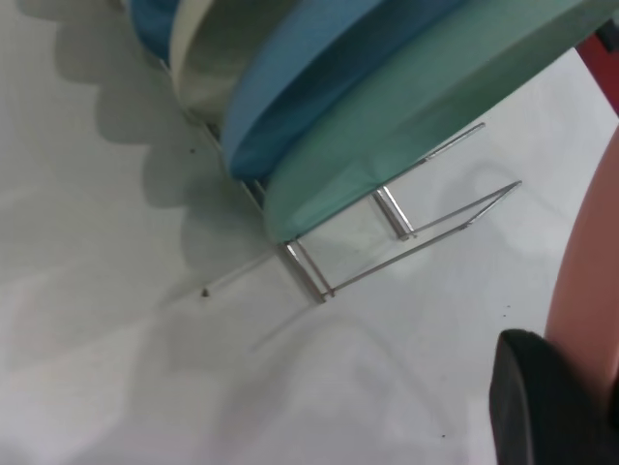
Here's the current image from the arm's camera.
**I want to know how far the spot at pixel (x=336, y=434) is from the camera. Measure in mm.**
331

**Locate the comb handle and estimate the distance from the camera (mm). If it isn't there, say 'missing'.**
missing

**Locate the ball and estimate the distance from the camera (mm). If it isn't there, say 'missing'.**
missing

